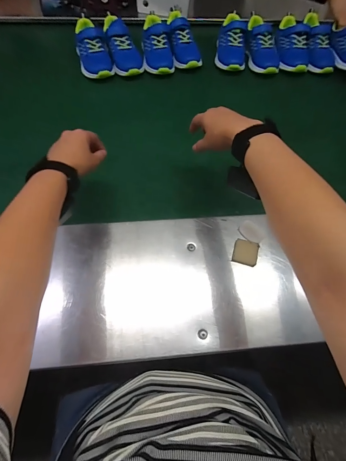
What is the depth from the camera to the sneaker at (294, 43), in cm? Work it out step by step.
Edge pixels: (291, 14), (288, 71)
True span across the view: about 17.6 cm
Span in the image = sqrt((291 - 288)^2 + (71 - 14)^2) = 57 px
Focal length: about 260 px
Depth = focal length * true span / span in the image = 260 * 17.6 / 57 = 80.3 cm
